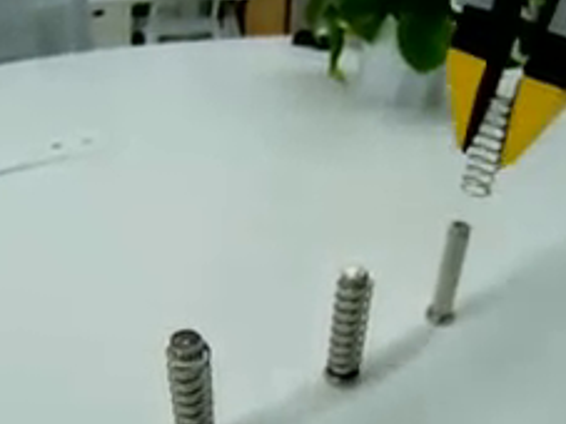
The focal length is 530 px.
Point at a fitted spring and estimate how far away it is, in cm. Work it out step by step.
Location: (487, 143)
Edge pixels: (475, 196), (495, 96)
Span in the image = √((495 - 475)² + (196 - 96)²) = 102 px
Physical span ≈ 5.1 cm
Distance from the camera = focal length × physical span / span in the image = 530 × 5.1 / 102 = 26.5 cm
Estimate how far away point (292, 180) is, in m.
0.456
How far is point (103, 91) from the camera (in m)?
0.700
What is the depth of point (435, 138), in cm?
61.1
